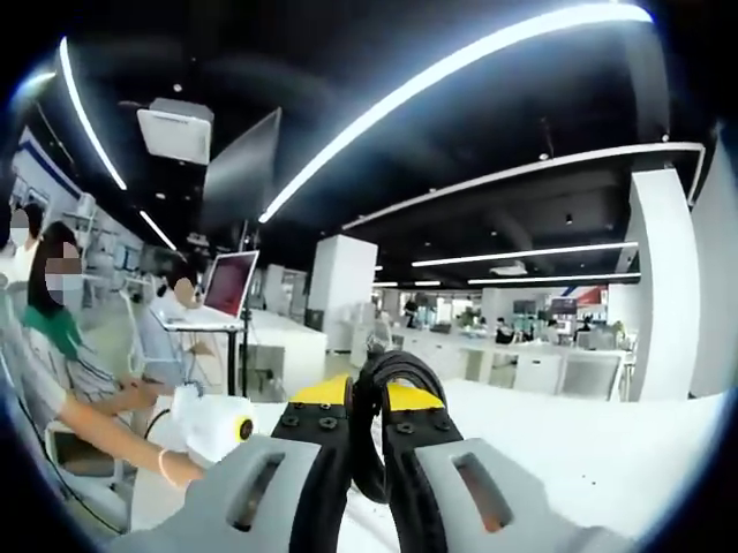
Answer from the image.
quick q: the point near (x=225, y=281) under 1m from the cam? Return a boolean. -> true
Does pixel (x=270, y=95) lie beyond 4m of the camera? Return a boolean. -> false
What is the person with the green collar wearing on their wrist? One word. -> Bracelet
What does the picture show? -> A gripper with yellow-tipped jaws holds a black coiled object over a white table in an open office where people are sitting.
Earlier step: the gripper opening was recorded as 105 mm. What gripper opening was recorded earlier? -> The recorded gripper opening was 105 mm.
